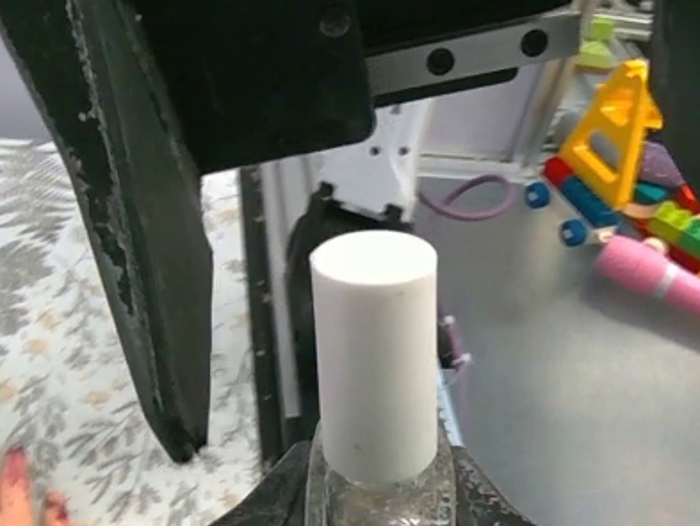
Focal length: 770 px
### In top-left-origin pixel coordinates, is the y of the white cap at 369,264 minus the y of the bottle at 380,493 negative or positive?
negative

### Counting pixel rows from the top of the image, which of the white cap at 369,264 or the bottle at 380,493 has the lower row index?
the white cap

